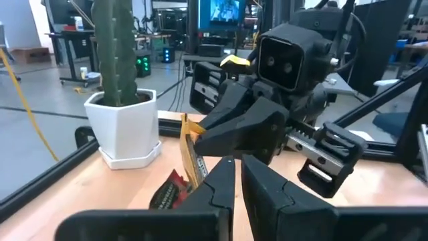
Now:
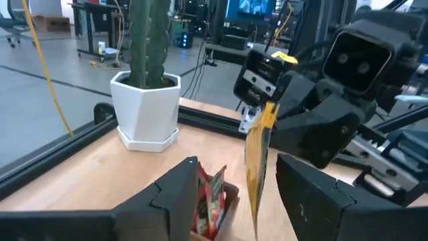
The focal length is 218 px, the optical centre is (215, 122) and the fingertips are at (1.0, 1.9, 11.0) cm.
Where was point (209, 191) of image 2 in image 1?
[185, 195]
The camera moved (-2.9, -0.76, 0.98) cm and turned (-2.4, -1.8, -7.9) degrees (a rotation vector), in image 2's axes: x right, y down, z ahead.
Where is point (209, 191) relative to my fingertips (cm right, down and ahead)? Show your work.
Same point in image 1: (185, 195)
Lens distortion: small
Without the rotation = (185, 195) rotated by (2.4, 1.8, 7.9) degrees = (183, 180)
Parallax in x = 183 − 209 = -26 px
Pixels from centre = 183 − 215 = -32 px
Depth = (focal length × move right − pixels from centre × move ahead) ÷ parallax = (218 × (-2.9) − (-32) × 0.98) ÷ (-26) = (-632.2 − (-31.36)) ÷ (-26) = -600.84 ÷ (-26) = 23.1 cm
Right of the camera = (x − centre x) × depth ÷ focal length = (209 − 215) × 23.1 ÷ 218 = -0.6 cm
Down from the camera = (y − centre y) × depth ÷ focal length = (191 − 122) × 23.1 ÷ 218 = 7.3 cm
From the fingertips = (right, down, depth) − fingertips = (-0.6, 7.3, 23.1) − (1.0, 1.9, 11.0) = (-1.6, 5.4, 12.1) cm
Between the fingers? no
